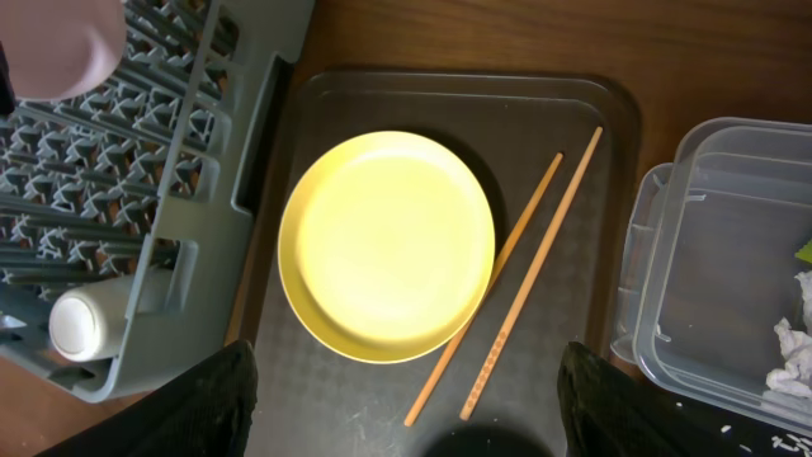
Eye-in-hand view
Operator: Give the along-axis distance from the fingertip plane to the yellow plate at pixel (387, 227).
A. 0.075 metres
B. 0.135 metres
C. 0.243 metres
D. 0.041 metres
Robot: C. 0.243 metres
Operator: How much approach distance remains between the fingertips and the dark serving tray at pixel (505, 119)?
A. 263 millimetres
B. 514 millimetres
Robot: A. 263 millimetres
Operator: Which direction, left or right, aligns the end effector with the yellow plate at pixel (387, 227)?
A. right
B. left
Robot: B. left
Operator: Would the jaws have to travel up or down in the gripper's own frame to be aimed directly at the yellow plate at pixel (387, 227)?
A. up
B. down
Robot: B. down
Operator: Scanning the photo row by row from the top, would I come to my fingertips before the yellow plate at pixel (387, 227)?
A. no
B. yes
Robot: A. no
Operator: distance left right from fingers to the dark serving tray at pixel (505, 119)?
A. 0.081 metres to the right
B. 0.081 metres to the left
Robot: A. 0.081 metres to the right
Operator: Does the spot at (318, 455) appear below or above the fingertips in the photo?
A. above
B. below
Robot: B. below
